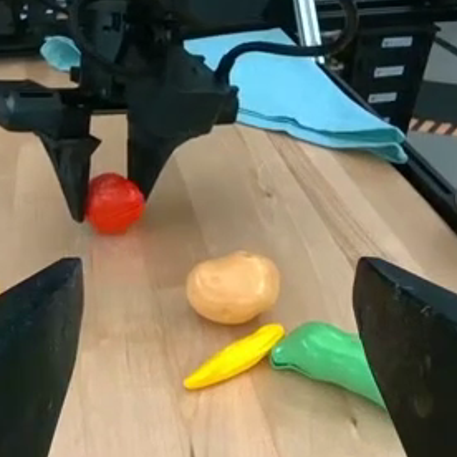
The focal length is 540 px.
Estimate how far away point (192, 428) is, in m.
0.275
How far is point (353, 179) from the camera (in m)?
0.454
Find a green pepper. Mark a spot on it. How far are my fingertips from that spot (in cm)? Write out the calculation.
Where the fingertips would meet: pixel (220, 286), depth ≈ 11.0 cm
Green pepper: pixel (318, 351), depth ≈ 28.8 cm
Forward = object depth - fingertip depth = 28.8 - 11.0 = 17.8 cm
Right of the fingertips ≈ 6.9 cm
Down from the fingertips ≈ 6.6 cm
Distance = √(forward² + right² + down²) = √(17.8² + 6.9² + 6.6²) = 20.2 cm
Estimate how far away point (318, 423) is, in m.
0.276
